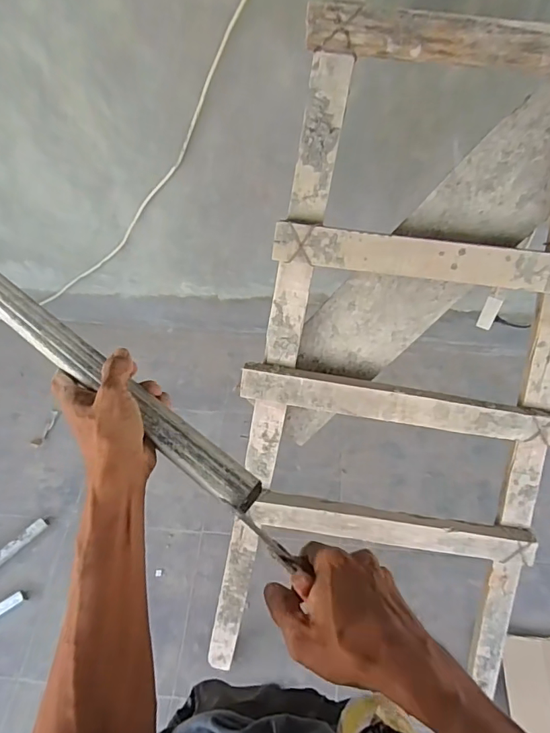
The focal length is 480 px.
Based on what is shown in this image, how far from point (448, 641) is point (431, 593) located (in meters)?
0.124

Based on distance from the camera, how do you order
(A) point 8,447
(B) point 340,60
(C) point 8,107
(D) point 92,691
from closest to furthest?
(D) point 92,691
(B) point 340,60
(C) point 8,107
(A) point 8,447

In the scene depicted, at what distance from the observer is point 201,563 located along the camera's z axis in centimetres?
135.6

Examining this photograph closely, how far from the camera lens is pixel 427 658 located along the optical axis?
0.993 feet

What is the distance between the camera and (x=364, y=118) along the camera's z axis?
109.9cm

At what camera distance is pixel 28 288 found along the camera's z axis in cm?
167.4

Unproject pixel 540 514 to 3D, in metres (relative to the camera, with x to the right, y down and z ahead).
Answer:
(0.784, 0.436, 1.410)

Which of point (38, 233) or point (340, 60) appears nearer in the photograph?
point (340, 60)

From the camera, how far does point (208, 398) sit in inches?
66.57

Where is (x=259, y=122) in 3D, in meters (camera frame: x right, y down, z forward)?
(-0.036, -0.579, 1.133)

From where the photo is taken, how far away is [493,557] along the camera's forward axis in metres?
0.943

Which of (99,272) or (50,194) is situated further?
(99,272)

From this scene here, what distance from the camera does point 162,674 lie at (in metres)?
1.208

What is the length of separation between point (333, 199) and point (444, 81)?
0.349 m

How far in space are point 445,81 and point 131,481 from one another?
1.077 metres

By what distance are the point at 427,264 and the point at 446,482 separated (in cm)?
88.3

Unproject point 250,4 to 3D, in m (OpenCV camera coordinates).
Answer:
(-0.048, -0.711, 0.935)

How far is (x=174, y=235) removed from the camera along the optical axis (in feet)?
4.825

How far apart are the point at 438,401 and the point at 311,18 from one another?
2.147 feet

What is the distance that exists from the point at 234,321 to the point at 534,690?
140.4cm

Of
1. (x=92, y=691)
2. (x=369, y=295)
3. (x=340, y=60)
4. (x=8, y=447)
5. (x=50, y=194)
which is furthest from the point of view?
(x=8, y=447)

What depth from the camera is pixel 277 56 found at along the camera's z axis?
101.6cm

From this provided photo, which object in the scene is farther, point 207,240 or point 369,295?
point 207,240
